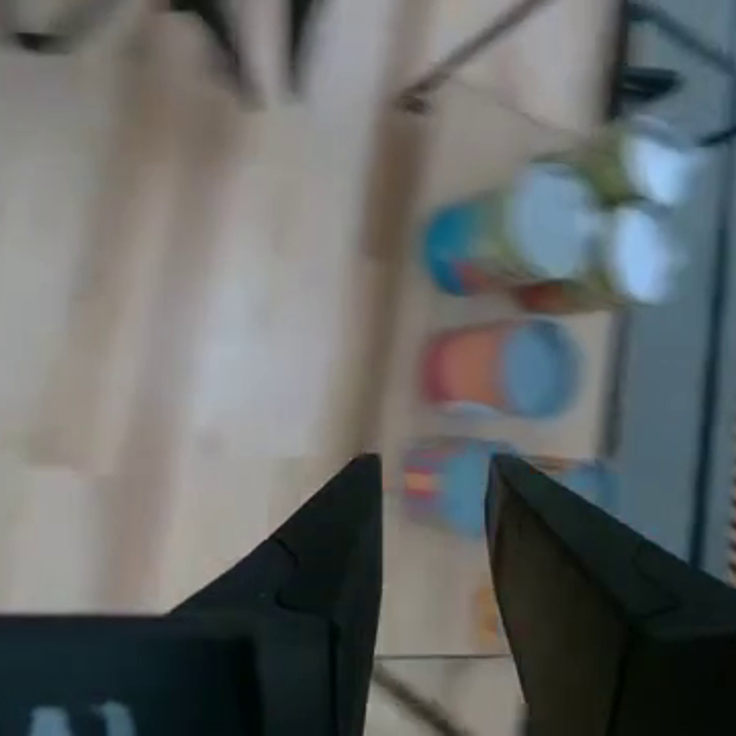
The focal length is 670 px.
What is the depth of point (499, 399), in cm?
39.5
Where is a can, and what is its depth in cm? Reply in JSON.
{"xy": [510, 238], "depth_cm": 37.8}
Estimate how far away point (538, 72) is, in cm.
57.5
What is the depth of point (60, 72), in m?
0.39
